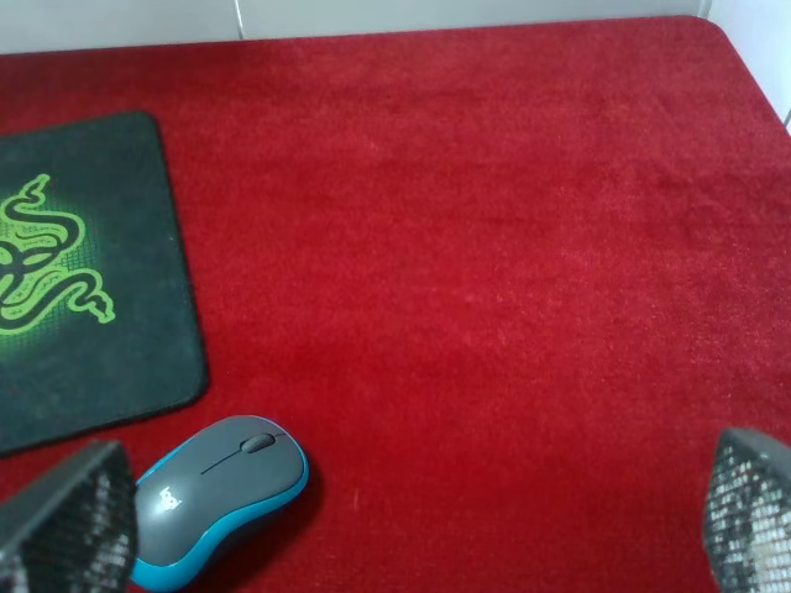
The mouse at (224, 482) has a depth from the camera of 35.0 centimeters.
Compared with the jaws, the mouse at (224, 482) is off to the left.
